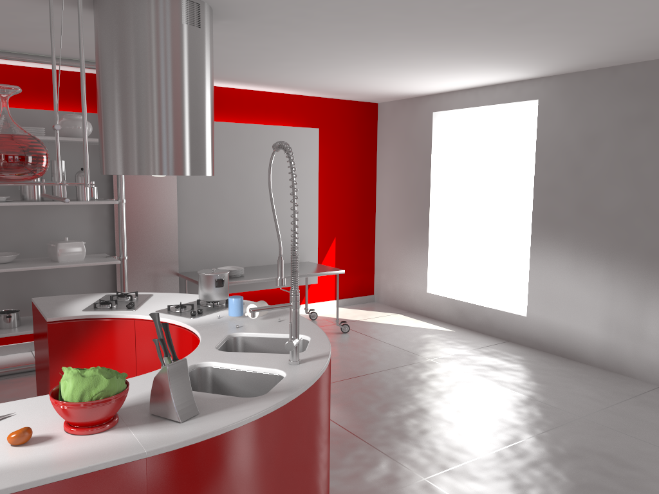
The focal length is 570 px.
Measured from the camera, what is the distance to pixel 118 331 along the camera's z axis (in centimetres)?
319

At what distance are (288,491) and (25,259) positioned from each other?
12.5ft

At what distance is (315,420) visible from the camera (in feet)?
7.37

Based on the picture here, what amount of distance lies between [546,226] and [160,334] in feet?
14.5

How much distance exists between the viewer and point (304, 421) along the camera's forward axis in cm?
214

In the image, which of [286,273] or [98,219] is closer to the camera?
[98,219]

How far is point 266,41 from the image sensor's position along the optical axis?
4.04 m

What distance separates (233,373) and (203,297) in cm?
108

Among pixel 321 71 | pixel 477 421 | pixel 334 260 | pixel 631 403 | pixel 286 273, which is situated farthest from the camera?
pixel 334 260

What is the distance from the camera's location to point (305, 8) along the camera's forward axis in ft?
10.6

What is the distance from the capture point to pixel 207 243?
5.91 meters

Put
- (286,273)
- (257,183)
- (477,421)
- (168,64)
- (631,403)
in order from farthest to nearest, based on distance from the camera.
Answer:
(257,183), (286,273), (631,403), (477,421), (168,64)

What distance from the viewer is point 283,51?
14.3 ft

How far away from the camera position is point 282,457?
201cm

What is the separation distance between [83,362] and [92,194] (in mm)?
2154

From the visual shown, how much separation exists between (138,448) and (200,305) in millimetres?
1806

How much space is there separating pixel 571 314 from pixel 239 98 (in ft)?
13.3

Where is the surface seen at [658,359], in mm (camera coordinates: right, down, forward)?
(2662, 913, 4616)

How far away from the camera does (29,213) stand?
16.3 ft

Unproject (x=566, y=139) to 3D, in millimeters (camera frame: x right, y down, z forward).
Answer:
(2146, -972, 5177)

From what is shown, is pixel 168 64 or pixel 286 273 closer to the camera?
pixel 168 64

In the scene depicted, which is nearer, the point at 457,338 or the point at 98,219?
the point at 98,219

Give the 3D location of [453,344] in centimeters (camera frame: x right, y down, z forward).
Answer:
(124, 98, 572)
